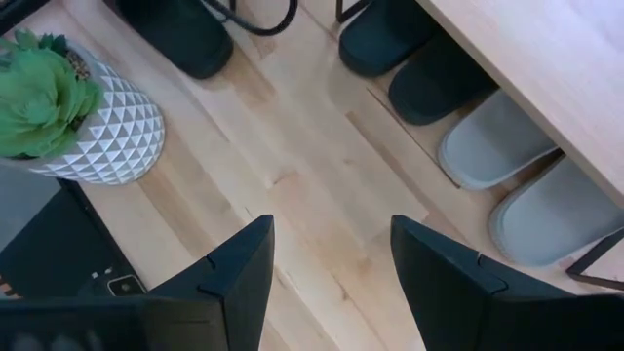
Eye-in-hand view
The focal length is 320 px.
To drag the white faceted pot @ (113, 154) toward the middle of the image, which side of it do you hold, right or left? Right.
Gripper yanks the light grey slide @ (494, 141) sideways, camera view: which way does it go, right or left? Left.
